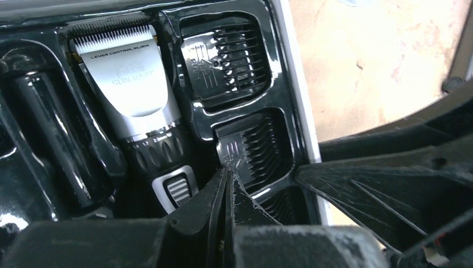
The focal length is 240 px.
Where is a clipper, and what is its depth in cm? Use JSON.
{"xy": [119, 53], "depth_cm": 11.8}
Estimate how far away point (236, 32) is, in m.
0.14
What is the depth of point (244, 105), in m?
0.14
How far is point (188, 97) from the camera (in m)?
0.13
